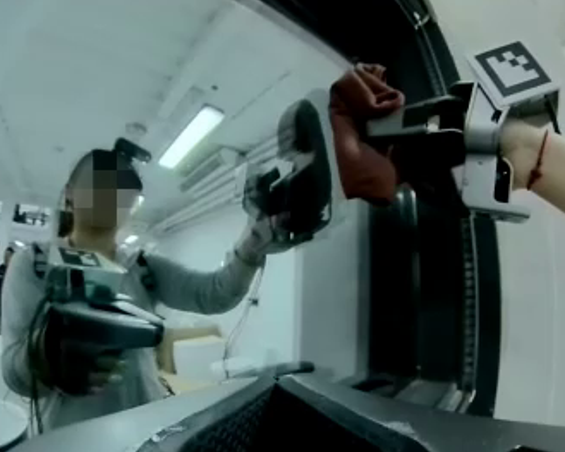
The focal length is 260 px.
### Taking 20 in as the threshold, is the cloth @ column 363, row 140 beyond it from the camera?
Nope.

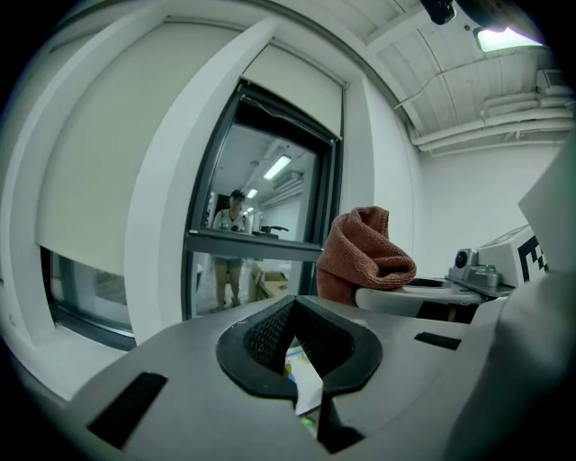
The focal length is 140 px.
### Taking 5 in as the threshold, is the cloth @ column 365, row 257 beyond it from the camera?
Nope.

